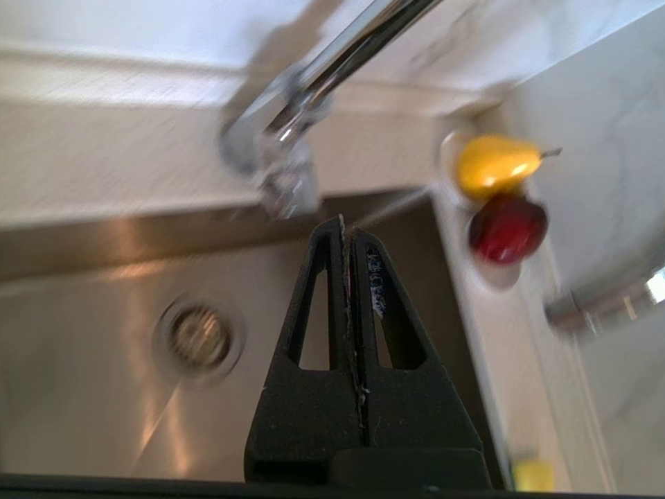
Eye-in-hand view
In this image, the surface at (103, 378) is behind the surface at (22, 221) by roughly 18 cm.
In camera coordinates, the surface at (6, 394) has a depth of 43 cm.
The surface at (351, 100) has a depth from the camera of 50 cm.
